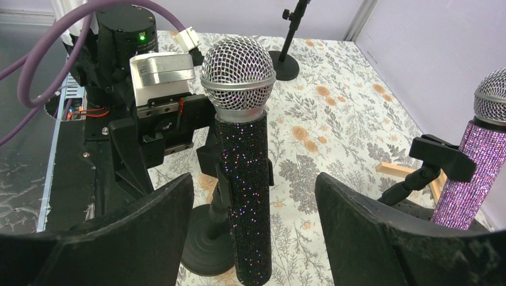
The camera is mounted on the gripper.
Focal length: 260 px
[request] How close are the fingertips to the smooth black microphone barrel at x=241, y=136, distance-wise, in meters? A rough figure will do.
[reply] Estimated at 0.04 meters.
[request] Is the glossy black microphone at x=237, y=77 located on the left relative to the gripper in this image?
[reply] Yes
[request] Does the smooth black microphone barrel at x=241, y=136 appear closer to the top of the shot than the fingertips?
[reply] Yes.
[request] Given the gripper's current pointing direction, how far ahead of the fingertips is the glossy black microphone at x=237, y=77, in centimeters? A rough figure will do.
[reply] The glossy black microphone at x=237, y=77 is 5 centimeters ahead.
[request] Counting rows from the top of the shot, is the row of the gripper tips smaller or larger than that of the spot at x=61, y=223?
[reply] The row number is smaller for the gripper tips.
